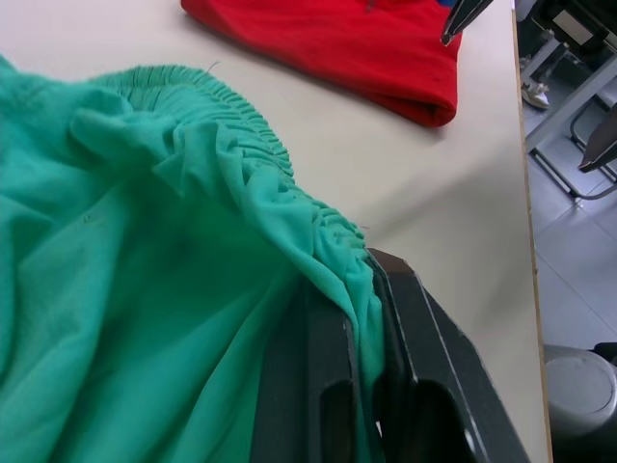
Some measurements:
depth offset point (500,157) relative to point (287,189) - 19.8 centimeters.
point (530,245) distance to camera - 23.0 centimeters.
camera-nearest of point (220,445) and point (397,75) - Point (220,445).
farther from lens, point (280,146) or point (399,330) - Point (280,146).
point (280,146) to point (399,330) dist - 5.4 centimeters.
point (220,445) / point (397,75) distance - 26.4 centimeters.
